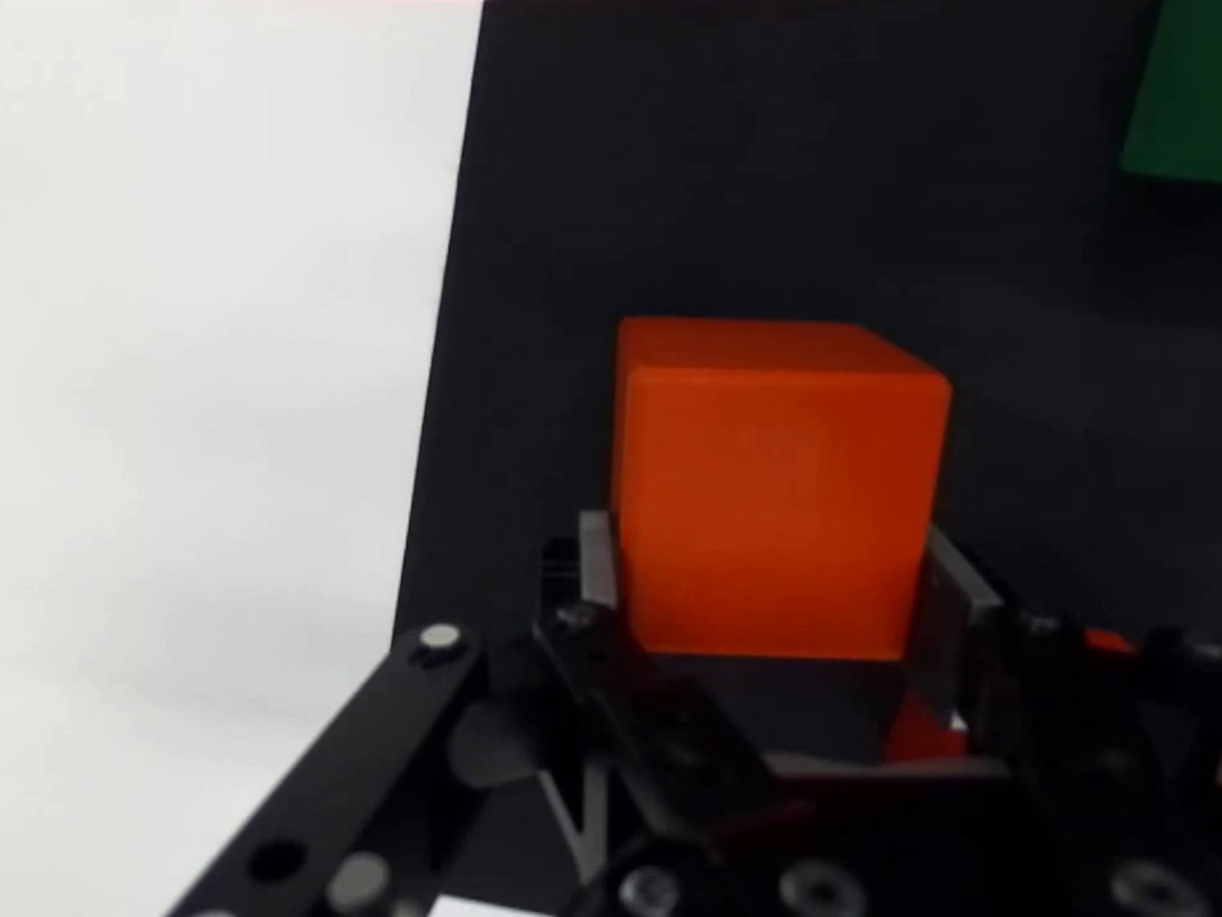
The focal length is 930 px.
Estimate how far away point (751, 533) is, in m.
0.16
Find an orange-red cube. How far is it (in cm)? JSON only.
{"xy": [784, 497], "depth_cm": 15.5}
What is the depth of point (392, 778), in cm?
9.8
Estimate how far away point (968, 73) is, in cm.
20.6
